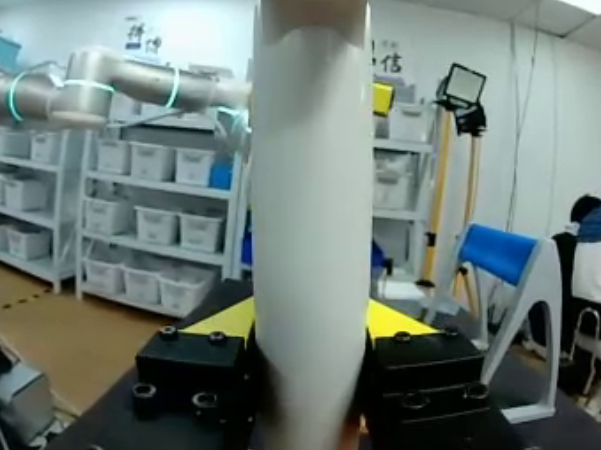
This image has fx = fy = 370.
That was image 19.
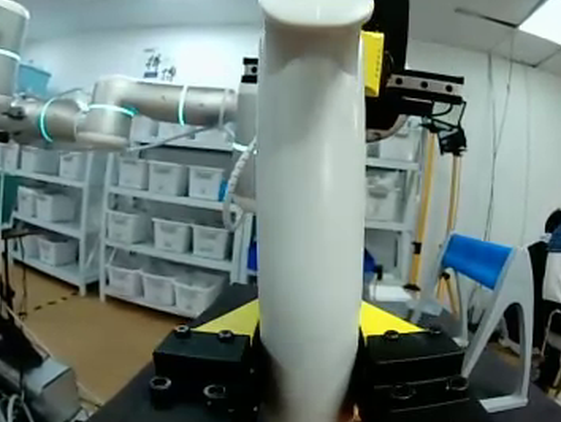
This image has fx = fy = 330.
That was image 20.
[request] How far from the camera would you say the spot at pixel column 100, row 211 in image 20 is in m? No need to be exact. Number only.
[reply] 2.7
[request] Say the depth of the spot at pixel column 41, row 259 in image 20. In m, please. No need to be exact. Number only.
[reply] 2.7
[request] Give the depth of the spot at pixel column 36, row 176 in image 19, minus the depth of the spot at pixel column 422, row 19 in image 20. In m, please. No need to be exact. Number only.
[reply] 0.5
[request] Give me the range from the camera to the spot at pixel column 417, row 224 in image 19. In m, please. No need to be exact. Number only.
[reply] 2.6
